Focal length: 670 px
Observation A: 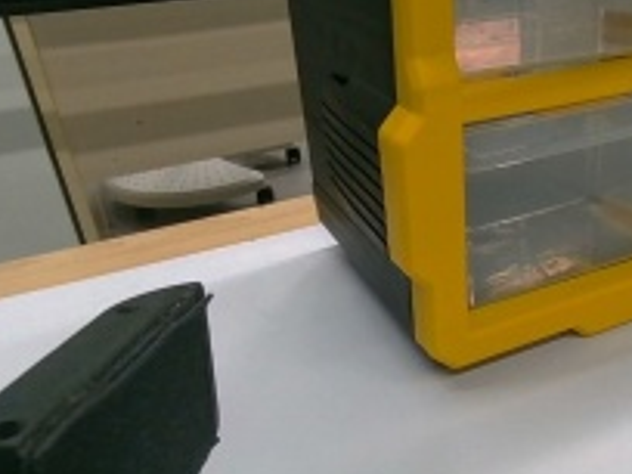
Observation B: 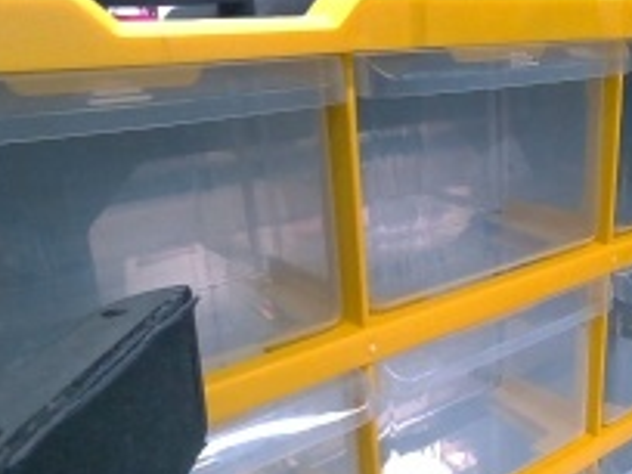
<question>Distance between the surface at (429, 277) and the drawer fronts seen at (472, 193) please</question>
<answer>around 3.3 cm</answer>
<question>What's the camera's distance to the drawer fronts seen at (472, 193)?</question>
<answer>around 22.7 cm</answer>
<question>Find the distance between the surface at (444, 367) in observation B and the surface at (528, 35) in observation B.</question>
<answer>around 11.3 cm</answer>
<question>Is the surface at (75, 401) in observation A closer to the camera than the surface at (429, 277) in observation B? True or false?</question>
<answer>true</answer>
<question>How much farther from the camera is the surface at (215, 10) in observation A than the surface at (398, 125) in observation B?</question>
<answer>117.6 cm</answer>
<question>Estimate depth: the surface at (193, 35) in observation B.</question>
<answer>around 15.9 cm</answer>
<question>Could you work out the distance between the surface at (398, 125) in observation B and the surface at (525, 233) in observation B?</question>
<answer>around 7.4 cm</answer>
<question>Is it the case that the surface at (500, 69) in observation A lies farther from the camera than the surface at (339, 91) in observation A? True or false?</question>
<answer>false</answer>
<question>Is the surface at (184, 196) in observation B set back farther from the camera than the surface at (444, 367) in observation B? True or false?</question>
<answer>false</answer>
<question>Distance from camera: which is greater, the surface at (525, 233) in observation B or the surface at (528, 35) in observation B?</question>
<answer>the surface at (525, 233) in observation B</answer>
